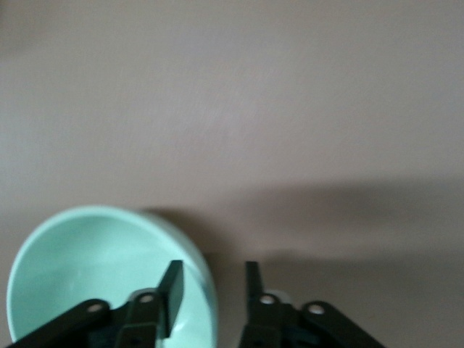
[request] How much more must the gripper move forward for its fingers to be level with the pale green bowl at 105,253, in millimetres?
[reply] Roughly 45 millimetres.
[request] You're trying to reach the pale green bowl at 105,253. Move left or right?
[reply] Left.
